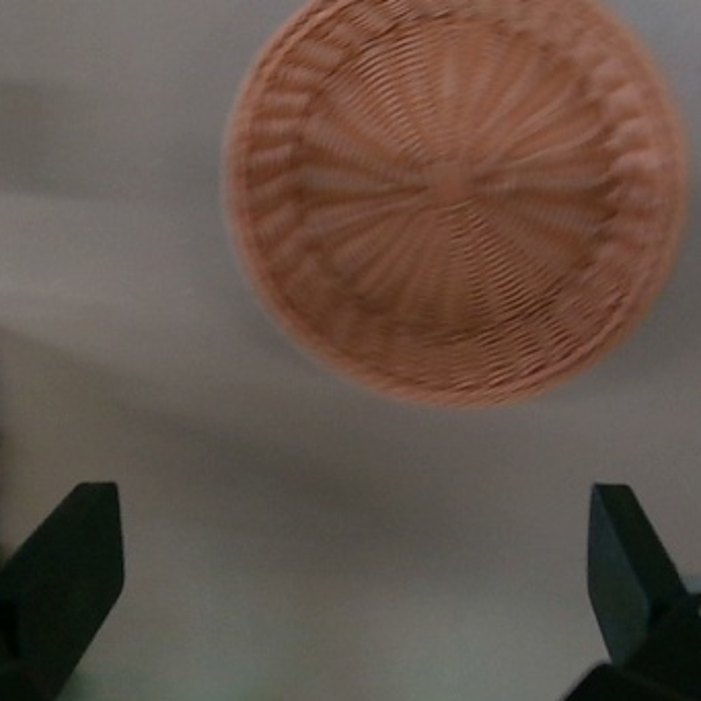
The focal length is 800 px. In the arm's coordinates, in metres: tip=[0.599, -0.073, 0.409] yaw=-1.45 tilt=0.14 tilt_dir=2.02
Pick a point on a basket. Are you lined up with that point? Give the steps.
Basket: at (457, 177)
Where the gripper would land: (477, 195)
Gap right in the image ≈ -0.014 m
Gap up in the image ≈ 0.012 m
Image right, in the arm's axes = (cos(yaw), sin(yaw)) = (cos(-1.45), sin(-1.45)) = (0.121, -0.993)
Image up, in the arm's axes = (-sin(yaw), cos(yaw)) = (0.993, 0.121)
Move = gap right * image right + gap up * image up = -0.014 * (0.121, -0.993) + 0.012 * (0.993, 0.121) = (0.010, 0.015) m
Target = tip + move = (0.599, -0.073) + (0.010, 0.015) = (0.609, -0.058) m
Length of the move = sqrt(0.010^2 + 0.015^2) = 0.018 m
Lined up (within 0.02 m)? 0.018 < 0.02, so yes
